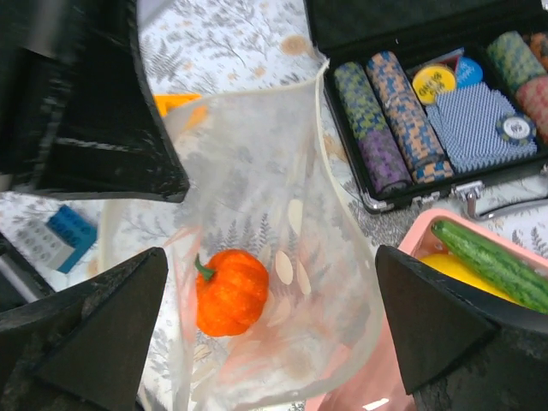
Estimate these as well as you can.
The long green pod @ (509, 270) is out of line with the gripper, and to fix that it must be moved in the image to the left.
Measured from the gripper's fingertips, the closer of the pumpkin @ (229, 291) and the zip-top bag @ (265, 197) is the pumpkin.
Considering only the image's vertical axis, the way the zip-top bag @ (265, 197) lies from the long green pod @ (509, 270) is up.
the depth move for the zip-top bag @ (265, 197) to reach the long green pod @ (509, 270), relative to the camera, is closer
